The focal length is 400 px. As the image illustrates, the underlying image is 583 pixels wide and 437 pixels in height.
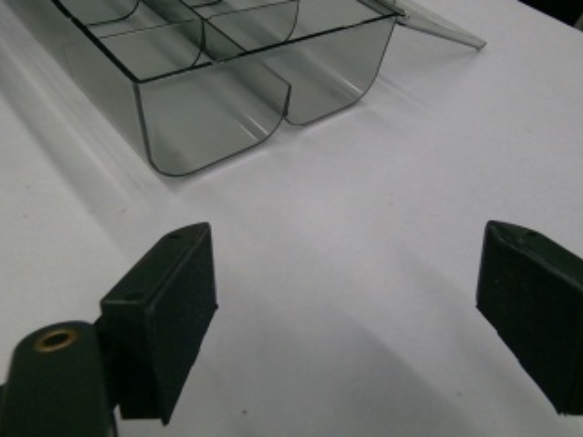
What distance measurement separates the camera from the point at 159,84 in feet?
0.379

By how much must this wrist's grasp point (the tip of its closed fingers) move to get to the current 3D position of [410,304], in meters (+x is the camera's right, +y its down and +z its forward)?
(0.025, 0.023, 0.020)

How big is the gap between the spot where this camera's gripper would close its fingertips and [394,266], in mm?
38

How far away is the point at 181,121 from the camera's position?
13.1 centimetres

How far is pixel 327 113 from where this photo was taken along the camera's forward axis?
18.8 cm

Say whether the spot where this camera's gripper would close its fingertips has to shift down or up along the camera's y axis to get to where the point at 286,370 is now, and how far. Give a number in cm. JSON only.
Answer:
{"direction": "down", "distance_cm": 3.7}

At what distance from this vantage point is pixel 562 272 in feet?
0.218

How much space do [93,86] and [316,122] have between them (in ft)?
0.303

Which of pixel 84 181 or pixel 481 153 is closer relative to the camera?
pixel 84 181

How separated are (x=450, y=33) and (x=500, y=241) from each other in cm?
25.0

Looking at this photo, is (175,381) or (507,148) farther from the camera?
(507,148)

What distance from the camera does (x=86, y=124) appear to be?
16.5 centimetres

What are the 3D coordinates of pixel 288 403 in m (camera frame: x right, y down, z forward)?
(-0.001, 0.050, 0.107)

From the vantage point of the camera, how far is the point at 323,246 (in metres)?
0.142

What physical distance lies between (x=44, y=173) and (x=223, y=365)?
0.096 m

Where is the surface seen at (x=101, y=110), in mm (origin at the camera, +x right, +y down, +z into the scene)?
(-77, -44, 164)

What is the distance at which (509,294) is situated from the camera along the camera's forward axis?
8.0 centimetres

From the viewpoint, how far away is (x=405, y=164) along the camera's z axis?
17.7 centimetres

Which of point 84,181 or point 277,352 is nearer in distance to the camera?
point 277,352

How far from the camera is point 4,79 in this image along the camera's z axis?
0.176 metres

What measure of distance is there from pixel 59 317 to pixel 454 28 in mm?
303

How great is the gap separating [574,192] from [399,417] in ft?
0.483

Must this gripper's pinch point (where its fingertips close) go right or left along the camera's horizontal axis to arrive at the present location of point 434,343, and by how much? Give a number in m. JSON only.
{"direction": "right", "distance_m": 0.031}

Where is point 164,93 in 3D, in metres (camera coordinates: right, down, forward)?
(-0.037, -0.037, 0.119)

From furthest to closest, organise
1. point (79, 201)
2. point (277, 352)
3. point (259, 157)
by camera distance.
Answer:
point (259, 157) > point (79, 201) > point (277, 352)

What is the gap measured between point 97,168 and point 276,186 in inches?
2.63

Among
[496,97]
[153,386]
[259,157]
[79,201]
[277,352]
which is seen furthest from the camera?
[496,97]
